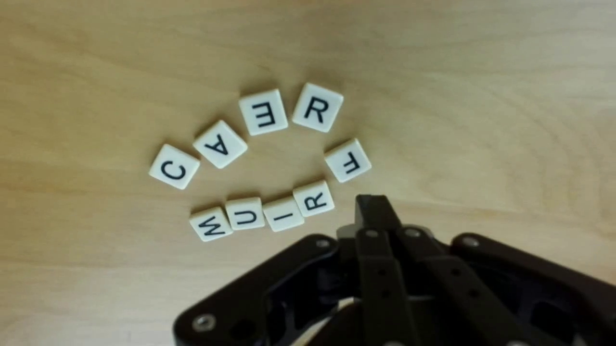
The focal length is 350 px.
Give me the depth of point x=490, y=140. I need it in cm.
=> 18.4 centimetres
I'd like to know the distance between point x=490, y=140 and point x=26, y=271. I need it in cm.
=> 26.9 centimetres
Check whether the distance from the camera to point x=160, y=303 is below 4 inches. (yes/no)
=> no
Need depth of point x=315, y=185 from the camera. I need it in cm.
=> 18.6 centimetres
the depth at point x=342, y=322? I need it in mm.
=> 88 millimetres
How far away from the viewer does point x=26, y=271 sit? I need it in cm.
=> 20.4 centimetres
